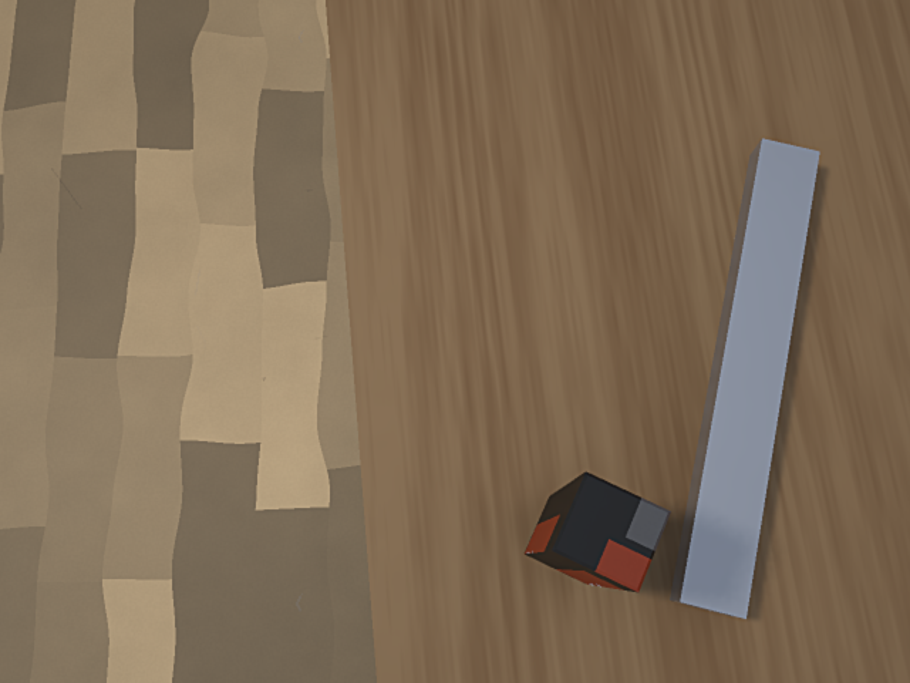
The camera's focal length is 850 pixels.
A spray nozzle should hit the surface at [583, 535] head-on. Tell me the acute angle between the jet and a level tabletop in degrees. 90 deg.
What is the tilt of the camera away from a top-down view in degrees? 15 deg.
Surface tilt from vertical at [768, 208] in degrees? 90 deg.
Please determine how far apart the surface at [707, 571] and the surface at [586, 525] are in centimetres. 9 cm.
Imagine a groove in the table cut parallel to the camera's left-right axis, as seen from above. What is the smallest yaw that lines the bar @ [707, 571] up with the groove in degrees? 76 deg.
